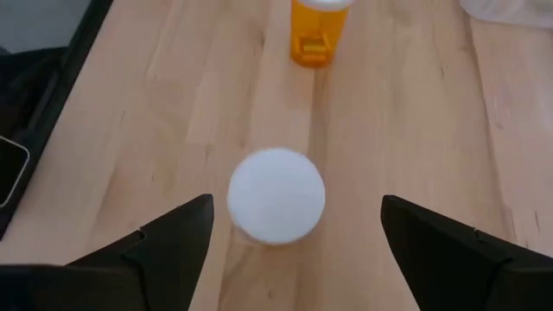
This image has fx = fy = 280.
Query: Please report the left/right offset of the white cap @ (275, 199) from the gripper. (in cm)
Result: Left by 1.0 centimetres.
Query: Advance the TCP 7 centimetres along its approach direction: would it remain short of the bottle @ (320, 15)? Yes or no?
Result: Yes.
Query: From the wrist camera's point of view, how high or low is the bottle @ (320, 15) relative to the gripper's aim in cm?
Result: Up by 8.0 centimetres.
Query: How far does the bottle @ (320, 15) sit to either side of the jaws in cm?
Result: Right by 2.1 centimetres.
